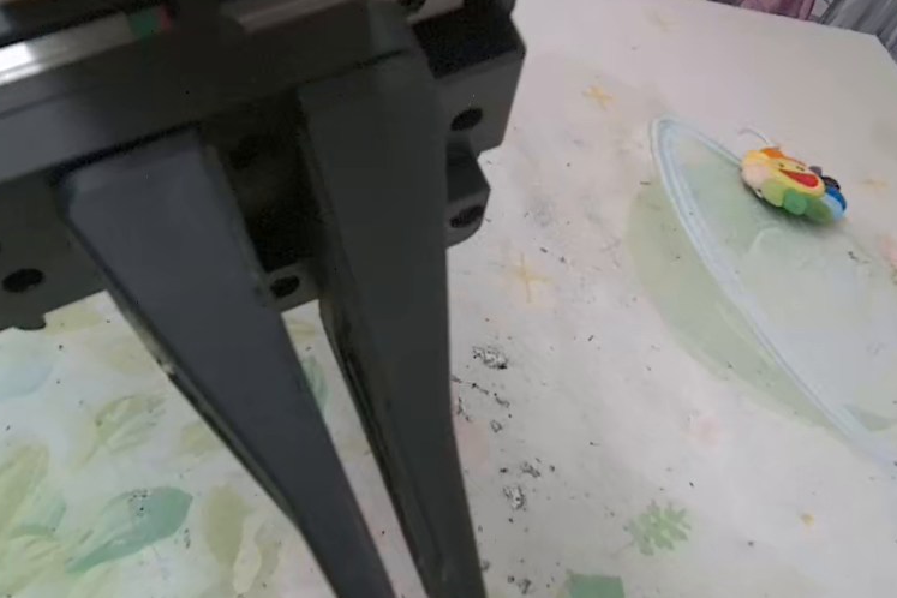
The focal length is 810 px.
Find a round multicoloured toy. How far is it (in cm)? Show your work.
Position in the image: (789, 181)
Opposite edges: (741, 159), (844, 211)
Size in the image = √((844 - 741)² + (211 - 159)²) = 115 px
Physical size ≈ 7.2 cm
Distance = focal length · physical size / size in the image = 810 · 7.2 / 115 = 50.7 cm
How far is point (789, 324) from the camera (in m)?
0.475
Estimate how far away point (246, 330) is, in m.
0.108
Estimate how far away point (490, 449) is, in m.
0.365
